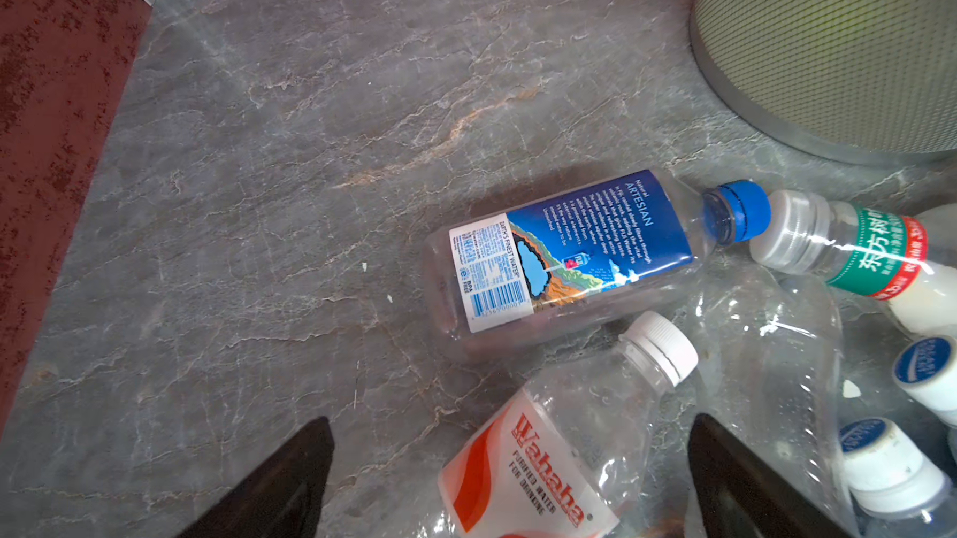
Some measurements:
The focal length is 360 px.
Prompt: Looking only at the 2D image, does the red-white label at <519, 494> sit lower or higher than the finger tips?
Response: In the 2D image, the red-white label at <519, 494> appears lower than the finger tips.

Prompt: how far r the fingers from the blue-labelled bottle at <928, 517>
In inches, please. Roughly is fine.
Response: The blue-labelled bottle at <928, 517> lies roughly 7 in from the fingertips.

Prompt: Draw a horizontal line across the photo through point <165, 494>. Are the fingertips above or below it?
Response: The fingertips appear above point <165, 494> in the photo.

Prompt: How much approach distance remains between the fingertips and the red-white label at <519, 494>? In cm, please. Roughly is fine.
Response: To be level with the red-white label at <519, 494>, the gripper must still advance 2 cm.

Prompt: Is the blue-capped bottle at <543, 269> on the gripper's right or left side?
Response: To line up with the blue-capped bottle at <543, 269>, the gripper must shift right.

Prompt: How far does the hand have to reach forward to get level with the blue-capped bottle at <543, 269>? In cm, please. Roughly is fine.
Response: Along the tool axis, the blue-capped bottle at <543, 269> sits beyond the tool tip by 8 cm.

